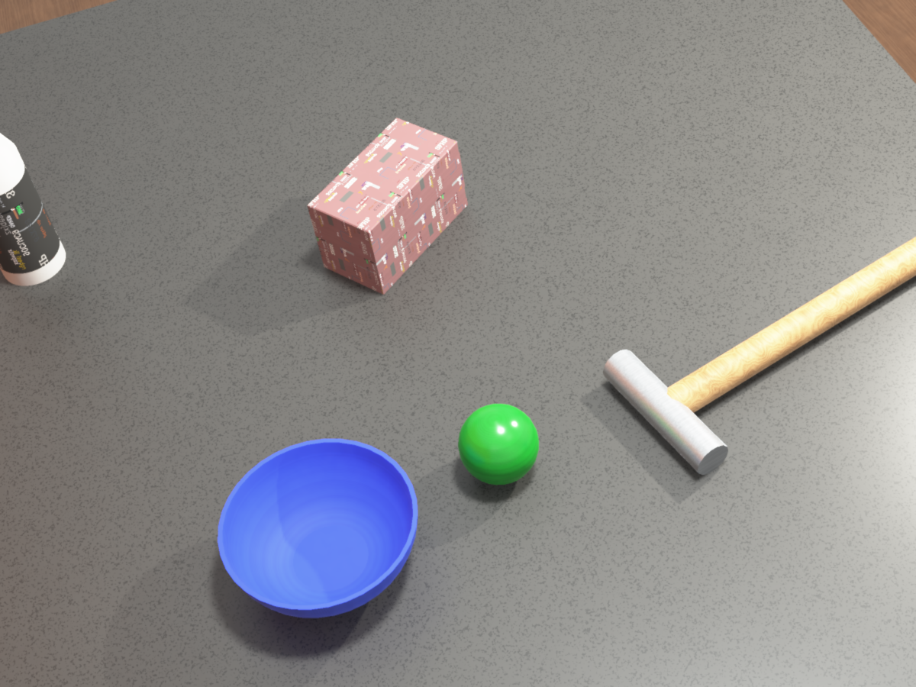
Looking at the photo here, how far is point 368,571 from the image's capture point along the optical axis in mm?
978

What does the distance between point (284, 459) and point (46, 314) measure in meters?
0.305

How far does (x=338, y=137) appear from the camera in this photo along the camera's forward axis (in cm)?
128.4

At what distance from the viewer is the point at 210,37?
4.608 ft

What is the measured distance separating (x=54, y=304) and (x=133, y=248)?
83 millimetres

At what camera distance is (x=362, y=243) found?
3.654 ft

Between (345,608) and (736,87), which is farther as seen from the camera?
(736,87)

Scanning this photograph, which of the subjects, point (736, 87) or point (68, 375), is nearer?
point (68, 375)

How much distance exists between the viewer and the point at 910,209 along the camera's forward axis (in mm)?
1141

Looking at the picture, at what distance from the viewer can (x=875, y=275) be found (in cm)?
106.8

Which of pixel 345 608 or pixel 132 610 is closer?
pixel 345 608

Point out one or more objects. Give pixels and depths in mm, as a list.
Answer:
- box (388, 204): 1113 mm
- ball (498, 444): 977 mm

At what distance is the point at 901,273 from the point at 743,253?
0.123 m

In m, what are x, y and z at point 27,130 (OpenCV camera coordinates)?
(-0.404, -0.199, 1.344)

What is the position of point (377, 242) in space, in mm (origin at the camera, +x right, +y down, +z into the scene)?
(-62, -78, 1112)

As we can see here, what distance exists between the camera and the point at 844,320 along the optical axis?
107.5cm

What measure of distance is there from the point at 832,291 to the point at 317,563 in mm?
427

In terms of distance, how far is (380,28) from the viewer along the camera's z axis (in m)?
1.380
